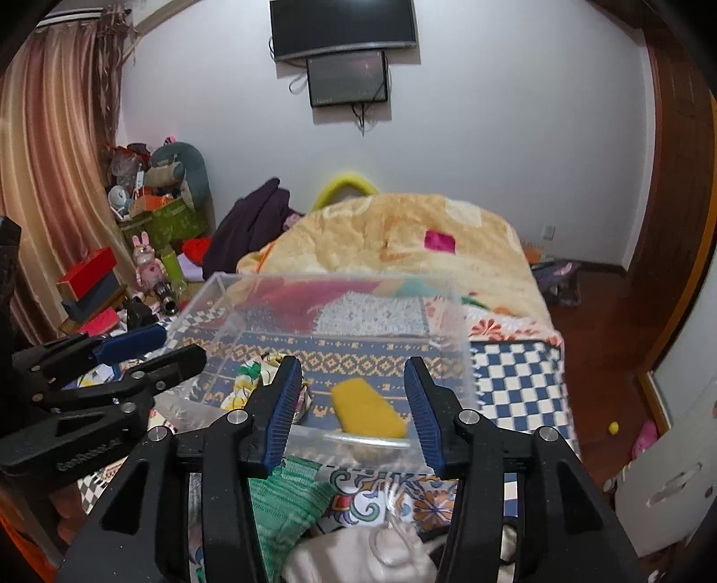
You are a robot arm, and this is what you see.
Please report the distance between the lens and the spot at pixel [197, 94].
The spot at pixel [197, 94] has a depth from the camera of 117.8 centimeters.
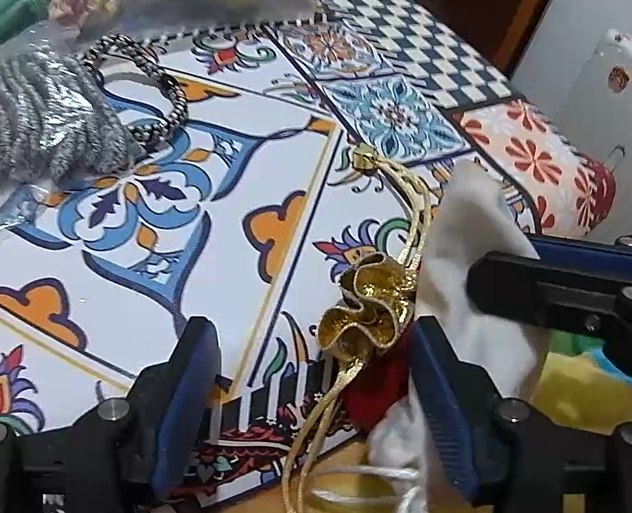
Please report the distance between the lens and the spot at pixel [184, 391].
The spot at pixel [184, 391] has a depth from the camera of 8.9 centimeters.
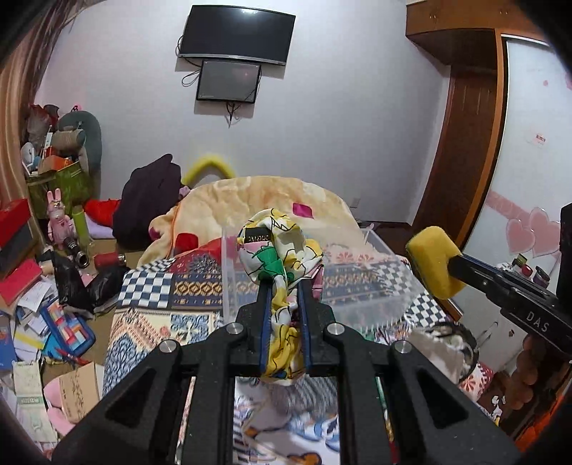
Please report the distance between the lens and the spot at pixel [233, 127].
The spot at pixel [233, 127] has a depth from the camera of 138.5 centimeters.
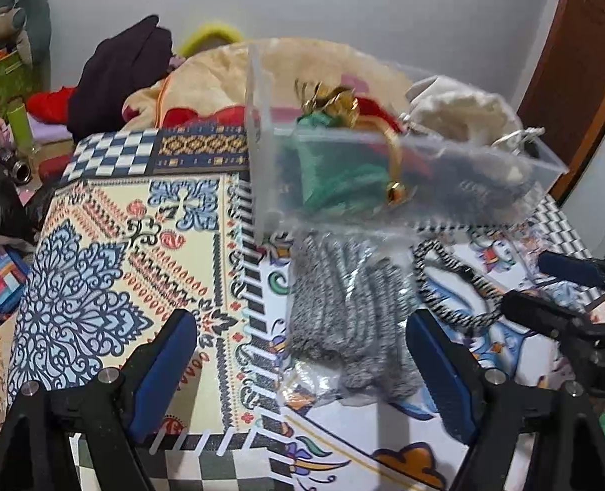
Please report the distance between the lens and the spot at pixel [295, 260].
The spot at pixel [295, 260] has a depth from the camera of 17.1 centimeters.
